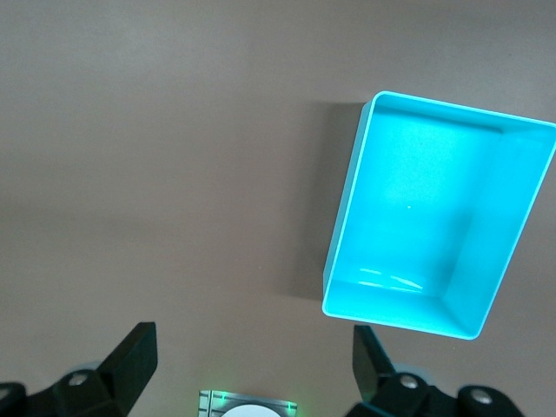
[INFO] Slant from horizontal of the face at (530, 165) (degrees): 88 degrees
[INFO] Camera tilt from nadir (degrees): 16 degrees
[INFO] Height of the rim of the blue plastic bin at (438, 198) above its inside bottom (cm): 11.2 cm
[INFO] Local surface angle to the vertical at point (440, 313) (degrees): 3 degrees
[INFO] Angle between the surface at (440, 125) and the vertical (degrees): 89 degrees
